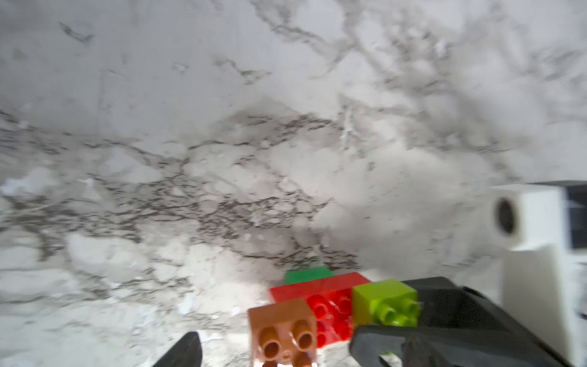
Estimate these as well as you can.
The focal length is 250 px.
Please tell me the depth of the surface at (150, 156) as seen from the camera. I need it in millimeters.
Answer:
151 mm
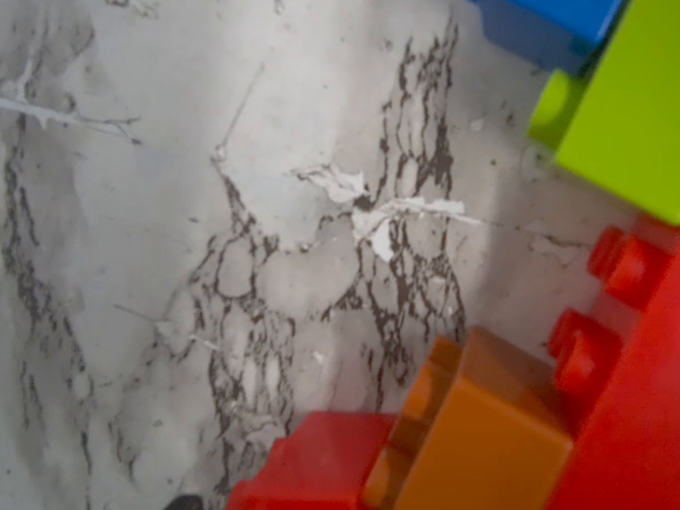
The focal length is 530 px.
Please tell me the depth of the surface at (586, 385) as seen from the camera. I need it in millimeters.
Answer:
77 mm
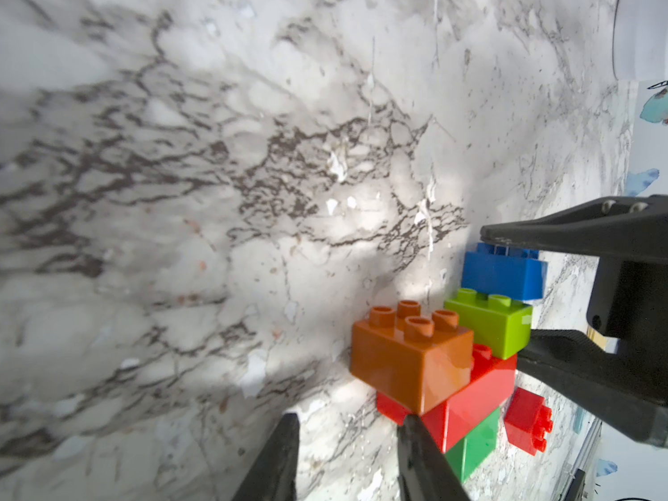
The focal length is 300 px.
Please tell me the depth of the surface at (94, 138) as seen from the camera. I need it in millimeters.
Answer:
64 mm
